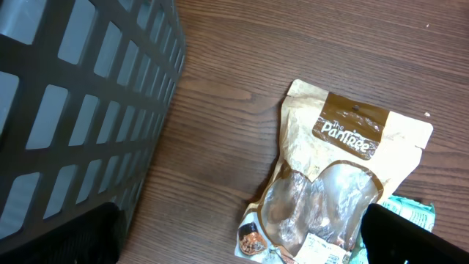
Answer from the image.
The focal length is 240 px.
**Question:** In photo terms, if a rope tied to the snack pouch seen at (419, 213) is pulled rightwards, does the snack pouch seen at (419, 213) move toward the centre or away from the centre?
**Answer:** away from the centre

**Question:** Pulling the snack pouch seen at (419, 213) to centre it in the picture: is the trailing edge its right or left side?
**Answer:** right

